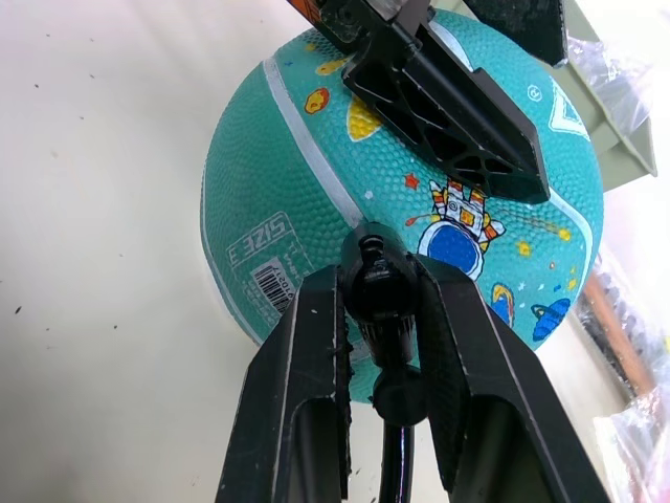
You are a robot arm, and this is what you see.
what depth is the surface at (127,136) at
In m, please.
Its depth is about 0.217 meters.
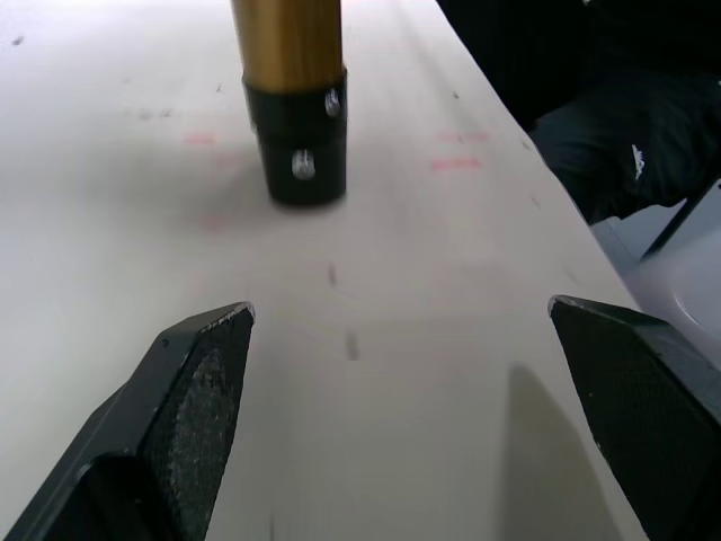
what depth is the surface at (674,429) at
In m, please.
Its depth is about 0.064 meters.
